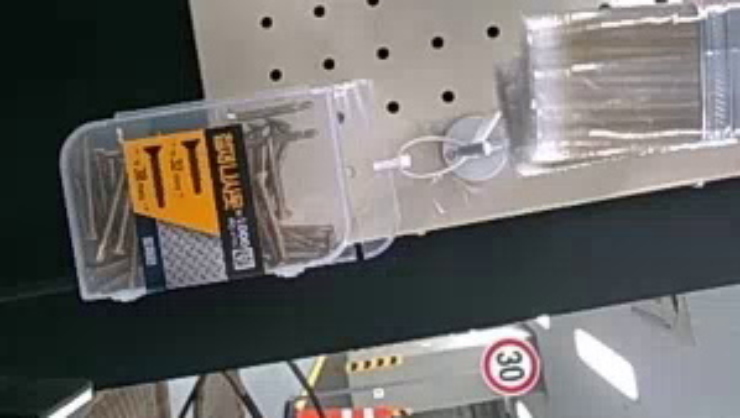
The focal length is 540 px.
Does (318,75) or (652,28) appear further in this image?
(318,75)

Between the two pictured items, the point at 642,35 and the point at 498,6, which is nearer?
the point at 642,35

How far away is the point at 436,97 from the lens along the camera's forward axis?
28.0 centimetres

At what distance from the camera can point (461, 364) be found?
4.528m

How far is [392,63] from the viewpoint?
11.00 inches

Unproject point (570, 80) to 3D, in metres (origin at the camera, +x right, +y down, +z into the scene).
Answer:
(0.068, -0.044, 0.181)

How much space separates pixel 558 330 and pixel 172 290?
4.682 metres

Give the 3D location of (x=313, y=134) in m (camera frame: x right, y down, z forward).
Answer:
(-0.021, -0.027, 0.191)

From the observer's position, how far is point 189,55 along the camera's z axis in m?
0.288

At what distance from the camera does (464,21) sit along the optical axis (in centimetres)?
27.8

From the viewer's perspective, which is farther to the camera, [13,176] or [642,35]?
[13,176]

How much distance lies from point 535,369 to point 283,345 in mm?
4500

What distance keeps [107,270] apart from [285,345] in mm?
145

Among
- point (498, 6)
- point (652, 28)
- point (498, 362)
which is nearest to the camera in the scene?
point (652, 28)

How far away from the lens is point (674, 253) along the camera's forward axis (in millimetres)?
309

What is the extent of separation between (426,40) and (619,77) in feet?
0.392

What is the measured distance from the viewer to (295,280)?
0.310 m

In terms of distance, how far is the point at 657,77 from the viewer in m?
0.183

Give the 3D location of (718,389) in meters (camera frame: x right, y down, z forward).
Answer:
(1.843, 0.953, 2.949)

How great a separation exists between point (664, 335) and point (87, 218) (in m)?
3.795

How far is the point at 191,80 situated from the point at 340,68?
0.083m

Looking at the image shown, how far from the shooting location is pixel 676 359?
10.698ft

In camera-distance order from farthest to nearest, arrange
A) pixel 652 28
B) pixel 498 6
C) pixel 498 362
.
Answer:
pixel 498 362
pixel 498 6
pixel 652 28
